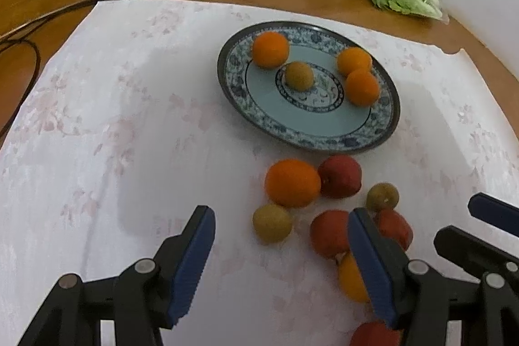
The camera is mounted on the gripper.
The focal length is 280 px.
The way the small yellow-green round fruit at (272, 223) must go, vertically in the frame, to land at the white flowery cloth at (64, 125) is up.
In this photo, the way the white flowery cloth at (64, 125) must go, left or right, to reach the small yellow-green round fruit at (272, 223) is right.
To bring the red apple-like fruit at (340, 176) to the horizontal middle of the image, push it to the left.
